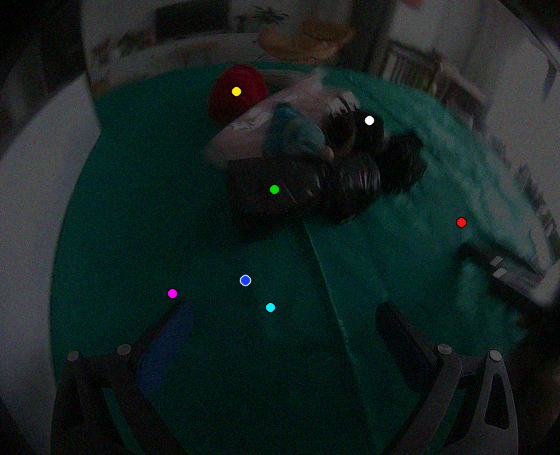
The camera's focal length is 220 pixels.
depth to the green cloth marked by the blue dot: 122 mm.
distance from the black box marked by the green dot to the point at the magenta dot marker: 83 mm.
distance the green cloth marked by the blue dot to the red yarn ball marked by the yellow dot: 170 mm.
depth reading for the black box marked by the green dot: 113 mm.
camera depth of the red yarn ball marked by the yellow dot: 164 mm.
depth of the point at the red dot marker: 175 mm.
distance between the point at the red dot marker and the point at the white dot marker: 148 mm.
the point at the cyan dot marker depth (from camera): 116 mm.
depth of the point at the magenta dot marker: 111 mm.
